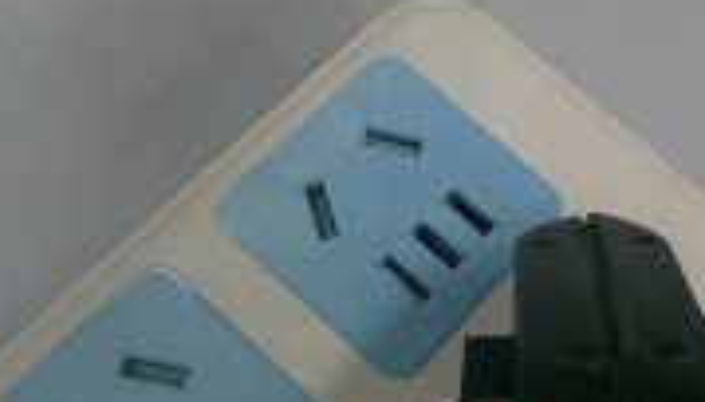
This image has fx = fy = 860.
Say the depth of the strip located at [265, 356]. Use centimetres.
Around 10.8 cm
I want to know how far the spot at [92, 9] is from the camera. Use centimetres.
Around 16.1 cm
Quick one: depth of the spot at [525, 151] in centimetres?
Around 11.7 cm
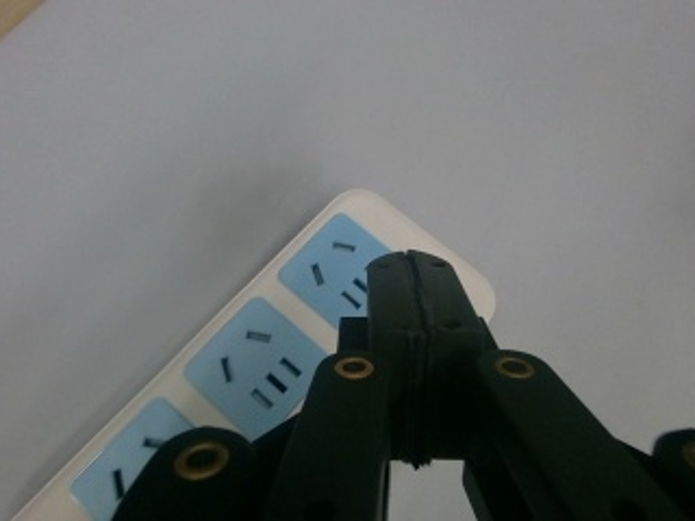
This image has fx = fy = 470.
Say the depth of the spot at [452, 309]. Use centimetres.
Around 8.7 cm
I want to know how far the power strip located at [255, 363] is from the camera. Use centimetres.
Around 14.8 cm
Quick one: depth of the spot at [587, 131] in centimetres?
Around 23.1 cm
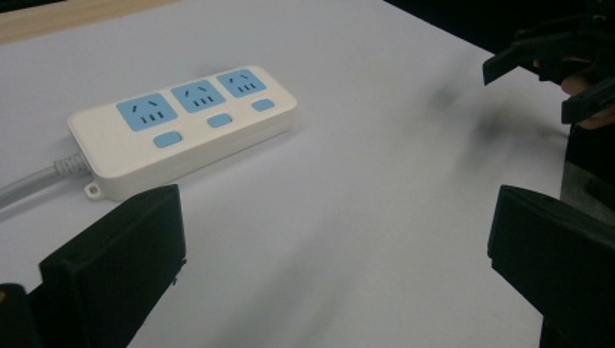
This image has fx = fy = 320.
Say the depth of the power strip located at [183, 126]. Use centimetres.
Around 23.5 cm
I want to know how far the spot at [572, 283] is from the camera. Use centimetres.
Around 6.4 cm
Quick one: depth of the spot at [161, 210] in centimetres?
Around 7.7 cm
